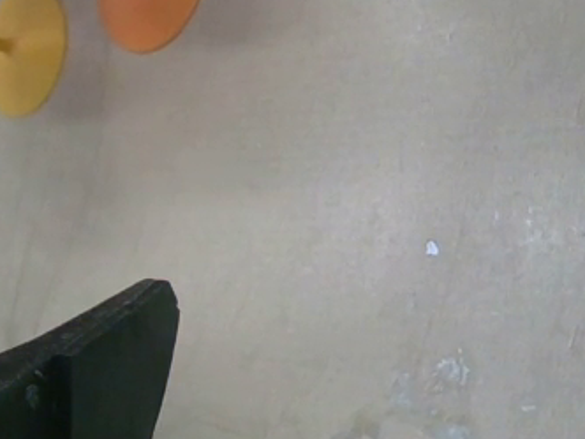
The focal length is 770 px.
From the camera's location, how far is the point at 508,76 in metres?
0.270

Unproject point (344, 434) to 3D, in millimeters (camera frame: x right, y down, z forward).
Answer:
(21, 85, 304)

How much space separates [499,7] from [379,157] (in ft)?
0.240

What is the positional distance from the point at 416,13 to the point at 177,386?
19.7cm

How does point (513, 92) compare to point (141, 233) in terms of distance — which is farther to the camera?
point (141, 233)

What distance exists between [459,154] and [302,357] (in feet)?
0.350

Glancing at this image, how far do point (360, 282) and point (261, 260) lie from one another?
51mm

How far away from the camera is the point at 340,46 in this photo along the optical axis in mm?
317

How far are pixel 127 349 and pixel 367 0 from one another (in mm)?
219

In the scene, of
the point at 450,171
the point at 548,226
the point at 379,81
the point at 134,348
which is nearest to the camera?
the point at 134,348

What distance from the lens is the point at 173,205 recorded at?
37.0 centimetres

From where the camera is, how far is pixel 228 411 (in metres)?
0.342

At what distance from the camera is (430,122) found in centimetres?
28.9

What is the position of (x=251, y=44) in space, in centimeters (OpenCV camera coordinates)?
(-1.7, -7.7, 34.6)

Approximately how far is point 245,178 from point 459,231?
4.18 inches

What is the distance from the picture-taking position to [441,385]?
0.279 metres

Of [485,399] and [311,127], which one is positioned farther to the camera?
[311,127]

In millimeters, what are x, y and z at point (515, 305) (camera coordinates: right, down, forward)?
(79, 31, 263)

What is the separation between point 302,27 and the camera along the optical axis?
330 mm

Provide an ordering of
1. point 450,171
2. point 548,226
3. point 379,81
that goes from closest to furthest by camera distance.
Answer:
1. point 548,226
2. point 450,171
3. point 379,81

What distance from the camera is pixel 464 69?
28.2 centimetres

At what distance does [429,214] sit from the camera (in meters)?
0.287

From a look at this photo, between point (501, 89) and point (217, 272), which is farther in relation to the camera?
point (217, 272)
